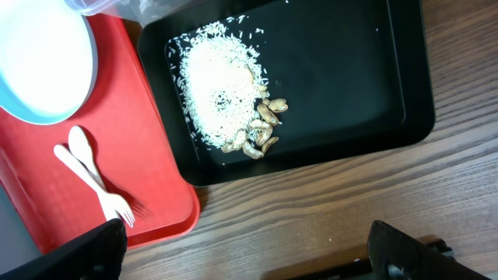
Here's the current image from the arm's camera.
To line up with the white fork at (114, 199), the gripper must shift left.
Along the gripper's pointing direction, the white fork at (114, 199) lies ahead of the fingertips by 8.5 in.
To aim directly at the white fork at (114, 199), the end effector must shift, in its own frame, down.
